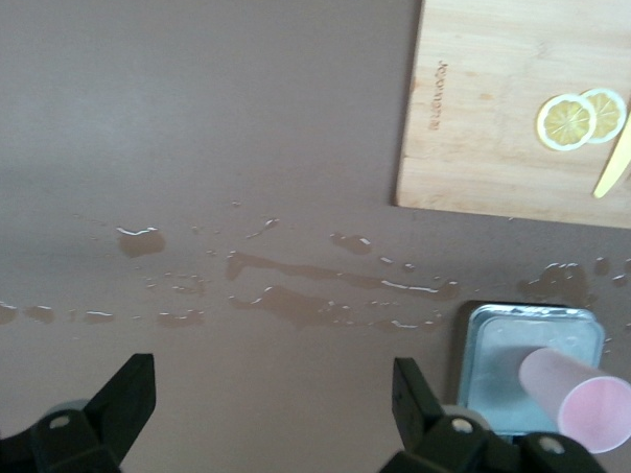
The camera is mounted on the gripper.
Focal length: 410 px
Q1. which way to nudge the arm for the scale at x=506, y=339, left or right
A1. right

Q2. How far in front of the end effector tip, along its axis, is the scale at x=506, y=339? No need to be exact.
A2. around 27 centimeters

